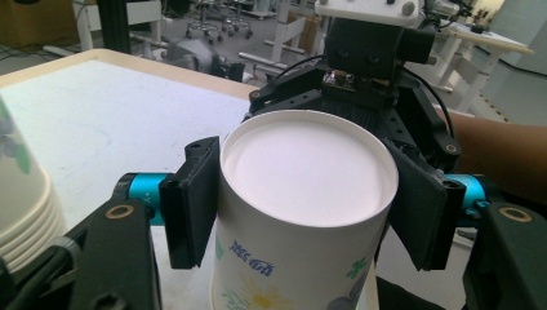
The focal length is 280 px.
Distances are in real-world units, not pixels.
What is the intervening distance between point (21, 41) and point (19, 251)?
2.55 metres

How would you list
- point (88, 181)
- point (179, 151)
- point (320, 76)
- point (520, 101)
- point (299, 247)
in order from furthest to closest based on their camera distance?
point (520, 101) → point (179, 151) → point (88, 181) → point (320, 76) → point (299, 247)

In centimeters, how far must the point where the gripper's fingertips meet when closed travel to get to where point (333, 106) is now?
8.7

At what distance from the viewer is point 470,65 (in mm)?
2558

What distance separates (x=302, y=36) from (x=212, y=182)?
11.316ft

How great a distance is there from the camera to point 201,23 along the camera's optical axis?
3.32m

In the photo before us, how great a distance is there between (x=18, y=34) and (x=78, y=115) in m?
2.24

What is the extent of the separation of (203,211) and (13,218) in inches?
3.84

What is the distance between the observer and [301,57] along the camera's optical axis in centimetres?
307.6

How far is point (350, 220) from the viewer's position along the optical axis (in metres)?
0.08

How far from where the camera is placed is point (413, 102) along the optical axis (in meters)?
0.17

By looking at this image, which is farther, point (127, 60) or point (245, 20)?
point (245, 20)

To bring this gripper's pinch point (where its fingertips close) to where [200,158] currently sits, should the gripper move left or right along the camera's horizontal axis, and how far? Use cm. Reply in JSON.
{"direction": "left", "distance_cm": 3.2}

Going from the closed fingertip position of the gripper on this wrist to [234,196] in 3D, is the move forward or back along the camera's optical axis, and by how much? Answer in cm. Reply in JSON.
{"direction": "back", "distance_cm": 3.2}

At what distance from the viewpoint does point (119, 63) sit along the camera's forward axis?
1.811 feet

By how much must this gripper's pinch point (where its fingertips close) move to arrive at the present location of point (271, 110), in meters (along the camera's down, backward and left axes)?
(-0.036, -0.068, 0.011)

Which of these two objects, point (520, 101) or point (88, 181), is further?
point (520, 101)

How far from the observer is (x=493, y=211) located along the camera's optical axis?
0.215ft

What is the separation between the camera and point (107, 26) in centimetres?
116.6

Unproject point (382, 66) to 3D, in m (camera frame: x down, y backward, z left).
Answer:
(-0.051, -0.163, -0.063)

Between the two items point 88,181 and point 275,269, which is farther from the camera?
point 88,181

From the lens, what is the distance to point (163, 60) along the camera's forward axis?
2.06 meters

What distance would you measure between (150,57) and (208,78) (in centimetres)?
179.9

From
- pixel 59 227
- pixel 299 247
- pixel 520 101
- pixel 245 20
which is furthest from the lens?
pixel 245 20

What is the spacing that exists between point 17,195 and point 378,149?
14.9cm

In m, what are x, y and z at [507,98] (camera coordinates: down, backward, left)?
(-0.588, -2.927, -2.467)

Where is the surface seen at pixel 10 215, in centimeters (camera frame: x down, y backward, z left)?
(2.6, -11.8, 11.1)
